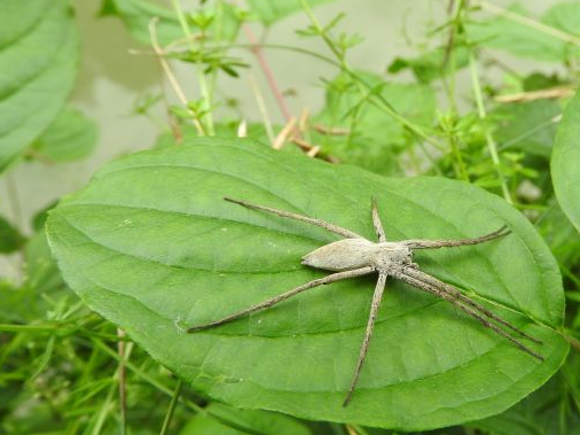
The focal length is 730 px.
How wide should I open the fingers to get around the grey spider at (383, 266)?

0.025 meters

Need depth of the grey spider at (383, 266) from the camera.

0.090 meters

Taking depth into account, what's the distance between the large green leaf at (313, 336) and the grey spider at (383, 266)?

0.012 meters

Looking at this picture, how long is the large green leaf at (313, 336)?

0.062 meters

